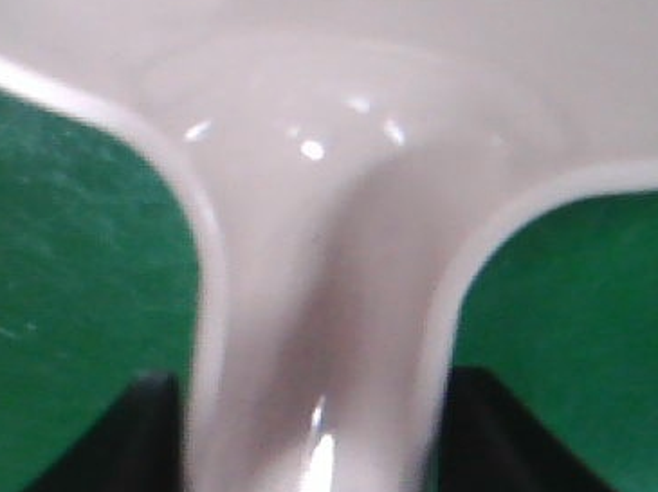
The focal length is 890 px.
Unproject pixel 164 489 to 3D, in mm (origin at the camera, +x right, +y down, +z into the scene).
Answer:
(-19, 28, 105)

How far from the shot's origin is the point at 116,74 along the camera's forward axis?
0.382 feet

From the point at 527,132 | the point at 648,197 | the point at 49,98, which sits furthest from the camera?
the point at 648,197

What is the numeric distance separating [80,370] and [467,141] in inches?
4.48

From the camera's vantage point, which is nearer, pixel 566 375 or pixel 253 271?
pixel 253 271

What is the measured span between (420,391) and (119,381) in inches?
4.41

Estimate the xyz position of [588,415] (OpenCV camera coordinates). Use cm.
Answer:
(5.7, 3.7, 20.1)

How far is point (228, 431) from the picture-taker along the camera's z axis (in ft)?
0.355

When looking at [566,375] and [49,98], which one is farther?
[566,375]

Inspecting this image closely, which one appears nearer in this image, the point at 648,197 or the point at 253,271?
the point at 253,271

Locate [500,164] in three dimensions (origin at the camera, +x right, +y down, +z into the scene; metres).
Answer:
(0.024, -0.011, 0.125)

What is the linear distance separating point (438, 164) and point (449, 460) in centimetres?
4.3

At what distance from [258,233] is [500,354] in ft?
0.316

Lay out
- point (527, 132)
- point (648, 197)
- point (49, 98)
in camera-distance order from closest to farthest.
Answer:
point (49, 98)
point (527, 132)
point (648, 197)

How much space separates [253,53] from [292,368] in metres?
0.053

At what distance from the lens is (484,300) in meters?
0.188

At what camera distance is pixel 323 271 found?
0.114 metres

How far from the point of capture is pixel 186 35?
13.7cm

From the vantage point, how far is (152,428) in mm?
98

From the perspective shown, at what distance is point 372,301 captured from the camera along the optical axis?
0.114 metres

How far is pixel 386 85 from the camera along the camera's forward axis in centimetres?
14.0

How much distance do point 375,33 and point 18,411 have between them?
5.15 inches

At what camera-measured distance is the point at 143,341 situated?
0.198m
